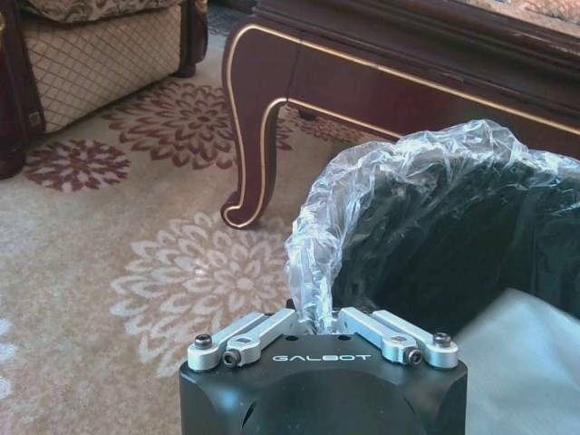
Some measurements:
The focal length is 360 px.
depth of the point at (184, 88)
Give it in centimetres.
Around 129.7 cm.
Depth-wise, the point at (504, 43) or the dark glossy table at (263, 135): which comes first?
It's the point at (504, 43).
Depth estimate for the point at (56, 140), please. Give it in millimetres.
The depth is 887 mm.
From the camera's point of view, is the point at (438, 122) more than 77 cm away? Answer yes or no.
no
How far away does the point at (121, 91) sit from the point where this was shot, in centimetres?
102.7 cm.
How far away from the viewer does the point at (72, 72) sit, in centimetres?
Around 82.4 cm.
